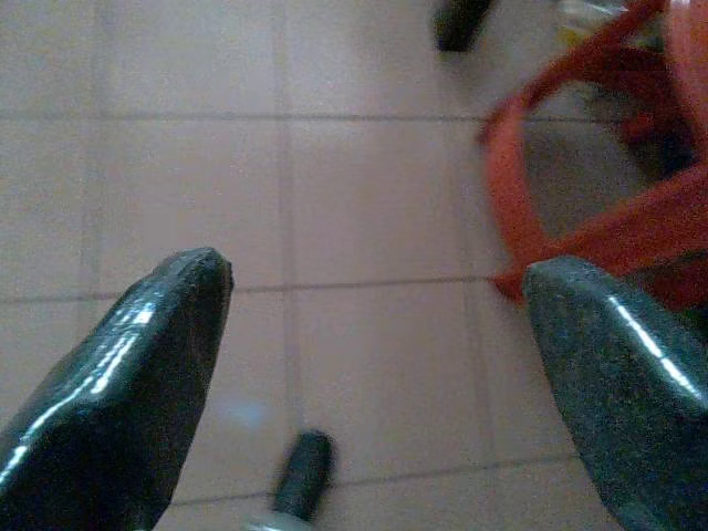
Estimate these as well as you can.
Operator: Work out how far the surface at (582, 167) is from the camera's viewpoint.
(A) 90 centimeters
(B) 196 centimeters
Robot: A
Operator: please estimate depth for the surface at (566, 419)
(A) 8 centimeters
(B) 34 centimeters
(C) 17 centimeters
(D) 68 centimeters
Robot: A
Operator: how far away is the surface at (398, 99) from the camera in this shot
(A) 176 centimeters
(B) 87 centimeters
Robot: B
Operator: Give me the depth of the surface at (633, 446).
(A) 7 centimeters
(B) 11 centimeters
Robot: A
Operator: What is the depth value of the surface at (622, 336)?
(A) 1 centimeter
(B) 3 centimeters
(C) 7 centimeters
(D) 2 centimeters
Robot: C
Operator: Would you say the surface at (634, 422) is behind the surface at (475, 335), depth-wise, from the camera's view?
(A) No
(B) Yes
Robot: A
